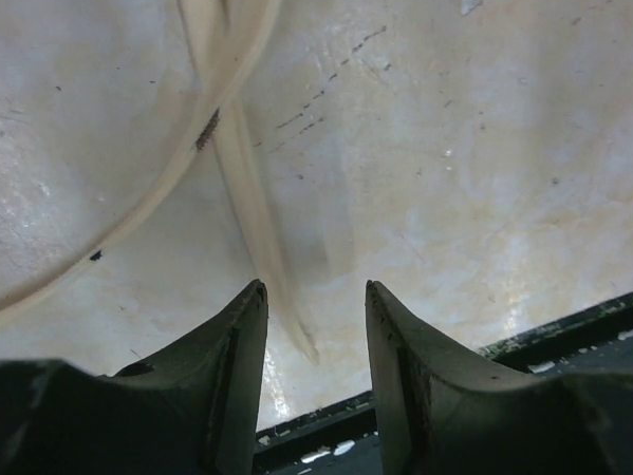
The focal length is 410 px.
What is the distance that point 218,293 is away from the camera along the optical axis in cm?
16.0

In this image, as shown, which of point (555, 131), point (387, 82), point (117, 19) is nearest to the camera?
point (117, 19)

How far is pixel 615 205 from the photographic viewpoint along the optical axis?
20.2 cm

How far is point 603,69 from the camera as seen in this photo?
168 millimetres

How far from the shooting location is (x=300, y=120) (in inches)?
5.56

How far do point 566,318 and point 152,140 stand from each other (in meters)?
0.236

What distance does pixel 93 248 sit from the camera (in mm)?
139

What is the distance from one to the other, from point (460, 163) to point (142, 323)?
0.140 m

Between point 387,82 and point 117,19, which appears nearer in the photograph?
point 117,19

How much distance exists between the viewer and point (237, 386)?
0.098 metres

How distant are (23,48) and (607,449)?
0.481 feet

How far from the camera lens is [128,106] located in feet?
0.408

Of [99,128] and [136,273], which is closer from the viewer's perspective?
[99,128]

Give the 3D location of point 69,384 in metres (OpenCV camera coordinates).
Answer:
(-0.024, 0.014, 0.039)

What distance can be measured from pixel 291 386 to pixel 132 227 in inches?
4.03

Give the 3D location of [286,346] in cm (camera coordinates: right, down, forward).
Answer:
(-1.3, 4.8, 18.0)

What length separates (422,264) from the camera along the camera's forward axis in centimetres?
18.3

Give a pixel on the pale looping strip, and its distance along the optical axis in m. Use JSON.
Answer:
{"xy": [246, 186], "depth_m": 0.145}
